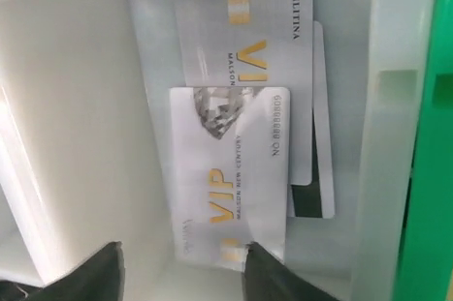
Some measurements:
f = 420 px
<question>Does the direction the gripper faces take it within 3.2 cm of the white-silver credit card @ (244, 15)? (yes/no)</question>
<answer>no</answer>
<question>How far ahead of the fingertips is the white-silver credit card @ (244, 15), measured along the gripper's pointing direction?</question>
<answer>The white-silver credit card @ (244, 15): 3.0 in.</answer>
